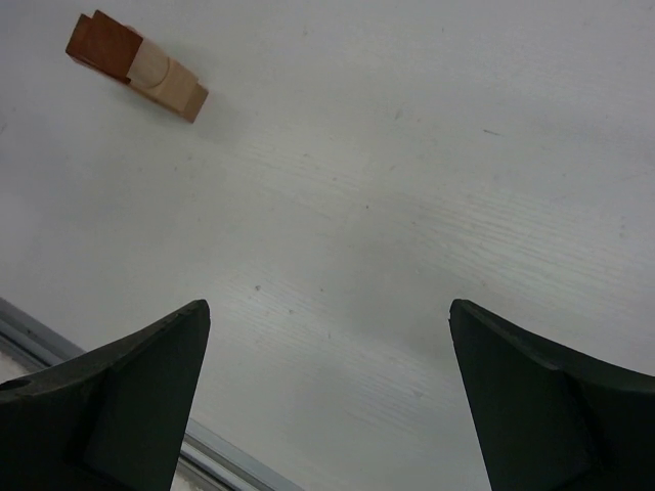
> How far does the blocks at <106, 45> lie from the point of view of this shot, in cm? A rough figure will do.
Depth: 28 centimeters.
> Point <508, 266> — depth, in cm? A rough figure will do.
25 centimeters, roughly.
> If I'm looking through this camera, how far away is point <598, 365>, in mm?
Maybe 84 millimeters.
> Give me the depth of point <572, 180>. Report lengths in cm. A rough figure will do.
The depth is 24 centimeters.
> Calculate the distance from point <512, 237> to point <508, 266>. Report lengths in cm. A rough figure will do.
That's roughly 2 centimeters.
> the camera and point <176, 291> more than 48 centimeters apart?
No.
